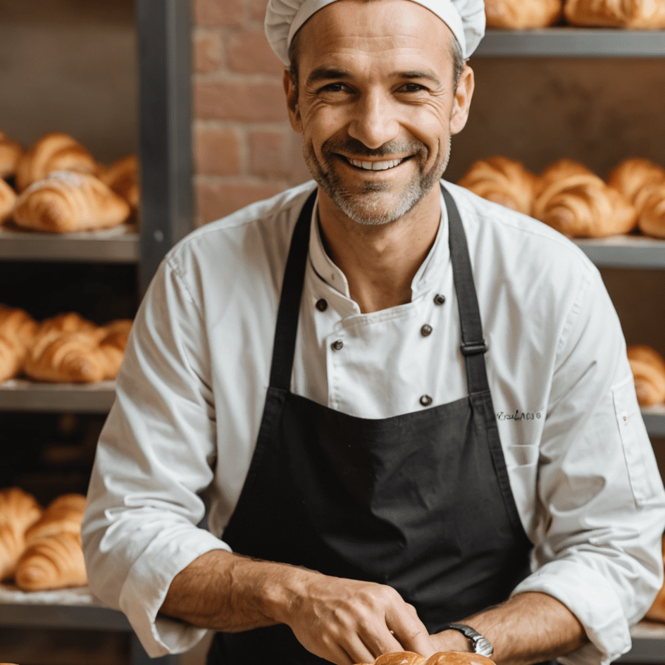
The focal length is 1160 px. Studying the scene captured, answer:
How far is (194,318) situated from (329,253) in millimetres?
242

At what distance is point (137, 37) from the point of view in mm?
2808

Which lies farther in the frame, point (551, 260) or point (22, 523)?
point (22, 523)

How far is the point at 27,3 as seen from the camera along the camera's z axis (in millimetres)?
3373

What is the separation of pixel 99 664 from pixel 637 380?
180 centimetres

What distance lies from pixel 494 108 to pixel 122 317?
4.05 ft

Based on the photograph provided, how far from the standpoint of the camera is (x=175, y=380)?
1864 mm

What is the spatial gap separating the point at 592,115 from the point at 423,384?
1777 millimetres

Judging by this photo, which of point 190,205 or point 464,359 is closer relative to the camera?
point 464,359

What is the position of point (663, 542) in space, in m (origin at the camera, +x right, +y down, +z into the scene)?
(0.83, 0.53, 2.84)

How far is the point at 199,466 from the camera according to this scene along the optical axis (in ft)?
6.07

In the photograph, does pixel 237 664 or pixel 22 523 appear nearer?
pixel 237 664

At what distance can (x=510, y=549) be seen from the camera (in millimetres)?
1876

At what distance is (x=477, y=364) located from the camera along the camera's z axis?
72.8 inches

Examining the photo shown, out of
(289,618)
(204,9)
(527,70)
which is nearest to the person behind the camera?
(289,618)

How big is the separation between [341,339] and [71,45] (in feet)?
6.18

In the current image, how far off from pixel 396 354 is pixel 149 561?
19.5 inches

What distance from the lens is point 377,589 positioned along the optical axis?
4.75 feet

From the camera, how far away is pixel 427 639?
54.5 inches

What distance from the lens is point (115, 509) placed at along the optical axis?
5.86ft

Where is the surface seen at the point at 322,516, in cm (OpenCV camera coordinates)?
(-1, 29, 182)

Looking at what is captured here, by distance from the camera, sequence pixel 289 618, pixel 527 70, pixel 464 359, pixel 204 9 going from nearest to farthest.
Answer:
pixel 289 618, pixel 464 359, pixel 204 9, pixel 527 70

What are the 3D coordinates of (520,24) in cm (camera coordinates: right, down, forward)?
(43, -70, 265)
